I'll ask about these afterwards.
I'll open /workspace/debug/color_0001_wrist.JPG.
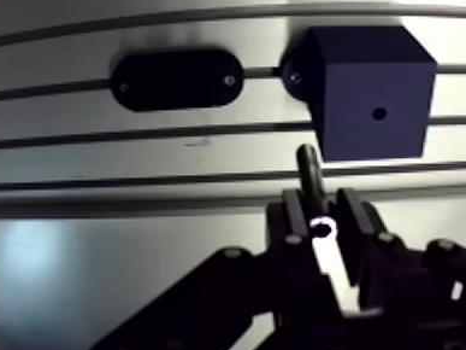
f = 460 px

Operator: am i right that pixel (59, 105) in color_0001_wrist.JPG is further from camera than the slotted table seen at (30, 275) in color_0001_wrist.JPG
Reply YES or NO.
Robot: NO.
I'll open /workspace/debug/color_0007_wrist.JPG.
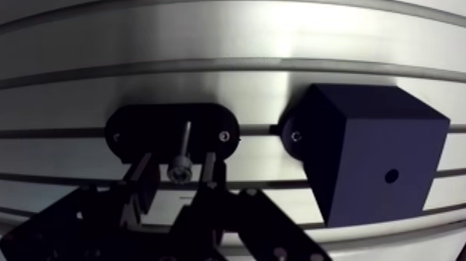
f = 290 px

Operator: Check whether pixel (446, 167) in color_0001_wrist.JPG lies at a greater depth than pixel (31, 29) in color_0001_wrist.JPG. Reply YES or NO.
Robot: YES.
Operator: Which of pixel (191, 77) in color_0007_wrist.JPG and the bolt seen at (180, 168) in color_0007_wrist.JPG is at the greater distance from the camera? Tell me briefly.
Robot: Farther: pixel (191, 77) in color_0007_wrist.JPG
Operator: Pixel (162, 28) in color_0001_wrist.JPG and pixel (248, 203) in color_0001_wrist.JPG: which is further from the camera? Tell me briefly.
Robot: Pixel (248, 203) in color_0001_wrist.JPG is the farther one.
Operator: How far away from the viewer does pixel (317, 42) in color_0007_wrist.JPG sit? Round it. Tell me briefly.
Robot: 19 centimeters, roughly.
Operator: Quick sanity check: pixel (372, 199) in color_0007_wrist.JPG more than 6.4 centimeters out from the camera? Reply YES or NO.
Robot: YES.
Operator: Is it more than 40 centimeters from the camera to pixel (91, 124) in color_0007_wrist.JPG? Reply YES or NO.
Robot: NO.
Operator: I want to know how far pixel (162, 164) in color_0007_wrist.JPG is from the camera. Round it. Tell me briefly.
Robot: The depth is 21 centimeters.
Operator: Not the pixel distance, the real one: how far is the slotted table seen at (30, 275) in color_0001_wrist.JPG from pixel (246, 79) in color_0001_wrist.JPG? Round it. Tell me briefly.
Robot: approx 34 centimeters
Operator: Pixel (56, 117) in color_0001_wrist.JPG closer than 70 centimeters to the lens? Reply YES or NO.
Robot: YES.
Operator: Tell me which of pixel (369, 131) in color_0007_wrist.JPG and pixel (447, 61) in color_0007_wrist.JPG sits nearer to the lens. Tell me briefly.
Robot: Going with pixel (369, 131) in color_0007_wrist.JPG.
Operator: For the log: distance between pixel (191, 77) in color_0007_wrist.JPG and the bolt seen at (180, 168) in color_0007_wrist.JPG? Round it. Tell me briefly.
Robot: Around 7 centimeters.
